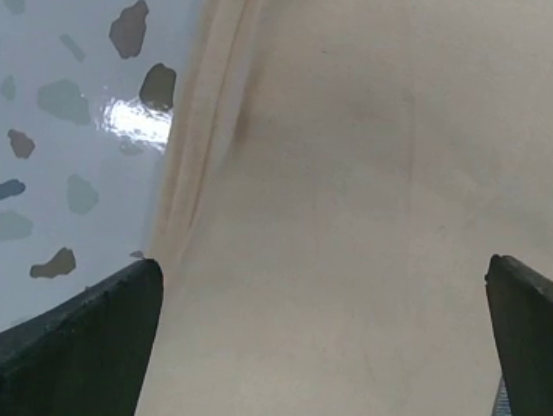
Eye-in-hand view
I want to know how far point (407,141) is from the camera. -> roughly 221 mm
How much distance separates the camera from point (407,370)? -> roughly 256 mm
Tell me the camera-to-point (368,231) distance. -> roughly 235 mm
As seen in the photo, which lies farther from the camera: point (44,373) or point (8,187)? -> point (8,187)
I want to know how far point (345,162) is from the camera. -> roughly 226 mm
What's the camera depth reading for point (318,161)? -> roughly 226 mm
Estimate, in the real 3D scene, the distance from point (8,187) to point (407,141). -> roughly 149 mm
